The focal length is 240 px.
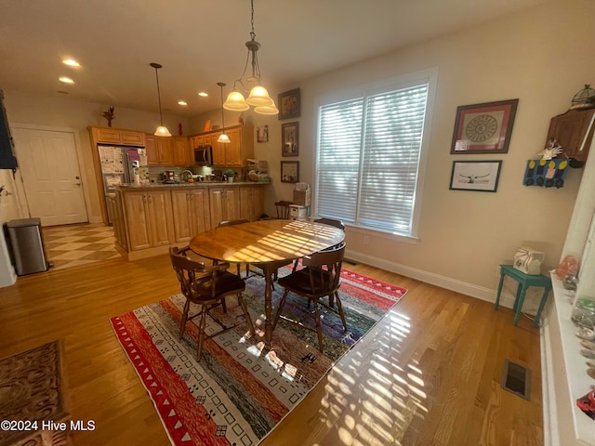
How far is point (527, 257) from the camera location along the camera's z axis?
82.5 inches

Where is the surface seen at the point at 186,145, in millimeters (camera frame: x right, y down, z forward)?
(-3068, -2143, 6492)

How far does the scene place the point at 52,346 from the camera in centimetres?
180

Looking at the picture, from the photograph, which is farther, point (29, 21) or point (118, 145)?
point (118, 145)

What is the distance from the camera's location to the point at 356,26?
236cm

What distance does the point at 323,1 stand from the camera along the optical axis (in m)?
2.02

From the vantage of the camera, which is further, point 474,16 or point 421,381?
point 474,16

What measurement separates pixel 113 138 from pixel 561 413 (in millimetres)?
7582

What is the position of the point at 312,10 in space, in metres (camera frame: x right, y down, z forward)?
(0.14, -1.94, 2.14)

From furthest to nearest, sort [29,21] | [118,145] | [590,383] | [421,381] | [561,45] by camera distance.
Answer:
1. [118,145]
2. [29,21]
3. [561,45]
4. [421,381]
5. [590,383]

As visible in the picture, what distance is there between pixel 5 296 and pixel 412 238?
4.60 meters

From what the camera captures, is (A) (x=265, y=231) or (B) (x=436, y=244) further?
(B) (x=436, y=244)

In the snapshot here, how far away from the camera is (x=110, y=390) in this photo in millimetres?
1444

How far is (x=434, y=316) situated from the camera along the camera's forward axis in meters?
2.25

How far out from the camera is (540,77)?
2049 mm

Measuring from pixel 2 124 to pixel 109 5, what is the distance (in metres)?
1.61

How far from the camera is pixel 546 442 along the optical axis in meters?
1.18

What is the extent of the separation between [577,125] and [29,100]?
27.1 feet

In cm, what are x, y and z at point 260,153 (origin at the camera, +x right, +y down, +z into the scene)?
(-76, -143, 484)

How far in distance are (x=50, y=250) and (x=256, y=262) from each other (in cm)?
441

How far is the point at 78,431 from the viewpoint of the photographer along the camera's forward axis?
1.22 metres

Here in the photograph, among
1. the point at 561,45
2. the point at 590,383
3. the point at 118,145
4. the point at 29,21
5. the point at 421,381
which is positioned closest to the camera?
the point at 590,383

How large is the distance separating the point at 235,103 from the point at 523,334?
326 centimetres
